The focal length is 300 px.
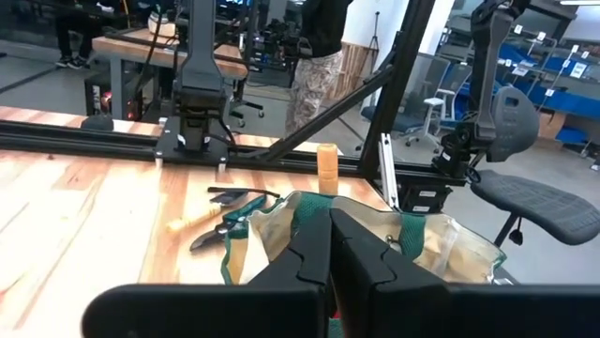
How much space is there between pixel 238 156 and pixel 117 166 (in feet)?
0.703

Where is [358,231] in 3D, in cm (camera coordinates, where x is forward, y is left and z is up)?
(8.4, -1.6, -1.7)

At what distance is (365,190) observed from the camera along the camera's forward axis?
2.135 ft

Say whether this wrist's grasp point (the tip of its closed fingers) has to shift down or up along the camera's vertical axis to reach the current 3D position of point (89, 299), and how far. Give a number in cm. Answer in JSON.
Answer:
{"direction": "down", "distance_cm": 10.8}

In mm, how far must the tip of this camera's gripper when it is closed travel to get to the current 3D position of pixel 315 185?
517

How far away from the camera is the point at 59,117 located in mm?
642

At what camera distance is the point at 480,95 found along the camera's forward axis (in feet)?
2.268

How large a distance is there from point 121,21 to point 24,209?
14.176 ft

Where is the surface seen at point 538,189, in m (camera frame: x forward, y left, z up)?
(1.282, -1.010, -0.074)

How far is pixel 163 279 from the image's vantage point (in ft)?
1.114

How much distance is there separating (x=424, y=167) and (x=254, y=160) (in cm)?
44.5

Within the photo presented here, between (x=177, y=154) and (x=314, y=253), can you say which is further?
(x=177, y=154)

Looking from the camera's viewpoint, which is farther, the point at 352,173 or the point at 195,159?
the point at 352,173

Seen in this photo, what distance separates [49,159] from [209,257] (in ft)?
1.146

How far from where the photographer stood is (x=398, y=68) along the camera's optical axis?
0.588 meters

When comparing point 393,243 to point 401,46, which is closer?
point 393,243

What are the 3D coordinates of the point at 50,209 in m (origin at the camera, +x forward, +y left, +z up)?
(0.397, 0.333, -0.050)

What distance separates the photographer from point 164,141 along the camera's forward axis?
1.937 feet

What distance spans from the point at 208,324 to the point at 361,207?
23.4 cm

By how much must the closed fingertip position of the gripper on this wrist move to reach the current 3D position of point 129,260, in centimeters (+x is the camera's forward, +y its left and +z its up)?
(24.3, 21.1, -8.5)

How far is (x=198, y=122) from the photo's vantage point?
556 millimetres

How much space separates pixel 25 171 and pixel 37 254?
0.204 meters

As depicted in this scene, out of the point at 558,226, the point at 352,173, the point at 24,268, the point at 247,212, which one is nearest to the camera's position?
the point at 24,268

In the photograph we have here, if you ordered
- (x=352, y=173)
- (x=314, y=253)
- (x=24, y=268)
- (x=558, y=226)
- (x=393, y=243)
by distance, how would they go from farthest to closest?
(x=558, y=226) > (x=352, y=173) > (x=24, y=268) > (x=393, y=243) > (x=314, y=253)

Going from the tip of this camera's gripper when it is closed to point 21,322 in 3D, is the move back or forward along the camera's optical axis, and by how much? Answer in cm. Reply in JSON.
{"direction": "forward", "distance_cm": 15.7}

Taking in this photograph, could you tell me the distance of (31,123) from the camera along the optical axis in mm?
552

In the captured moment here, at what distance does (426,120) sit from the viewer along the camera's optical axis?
301.0 centimetres
